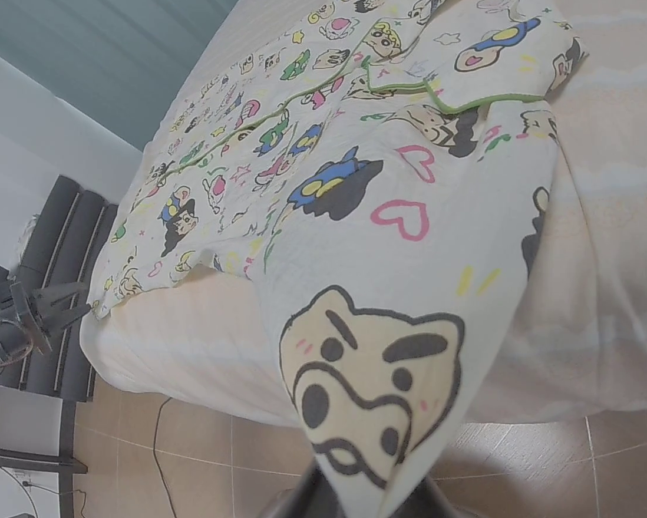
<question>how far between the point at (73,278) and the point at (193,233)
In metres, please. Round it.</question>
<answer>1.75</answer>
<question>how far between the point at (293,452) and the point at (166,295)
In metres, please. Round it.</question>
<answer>0.54</answer>
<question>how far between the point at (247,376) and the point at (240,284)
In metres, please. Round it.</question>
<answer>0.07</answer>
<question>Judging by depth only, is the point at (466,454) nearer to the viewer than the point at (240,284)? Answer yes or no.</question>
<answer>no</answer>
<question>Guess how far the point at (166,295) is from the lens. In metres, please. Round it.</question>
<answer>0.29</answer>
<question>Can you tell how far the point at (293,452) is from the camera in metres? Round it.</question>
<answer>0.63</answer>
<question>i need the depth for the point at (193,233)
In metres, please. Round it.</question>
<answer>0.29</answer>
